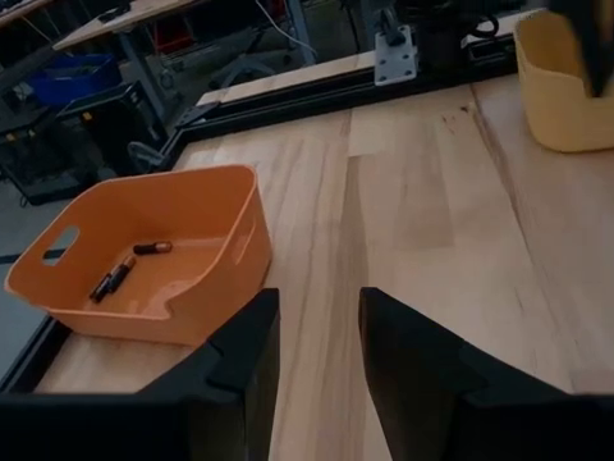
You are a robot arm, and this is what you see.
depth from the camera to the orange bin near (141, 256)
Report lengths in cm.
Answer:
42.1 cm.
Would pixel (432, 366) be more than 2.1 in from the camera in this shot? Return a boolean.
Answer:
True
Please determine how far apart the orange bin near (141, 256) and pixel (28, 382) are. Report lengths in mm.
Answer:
Roughly 150 mm.
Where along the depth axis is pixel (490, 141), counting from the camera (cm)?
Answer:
The camera is 40.7 cm from pixel (490, 141).
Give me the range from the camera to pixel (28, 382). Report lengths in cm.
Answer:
Somewhere near 32.4 cm.
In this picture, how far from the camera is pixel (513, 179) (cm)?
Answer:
Roughly 36.0 cm from the viewpoint.
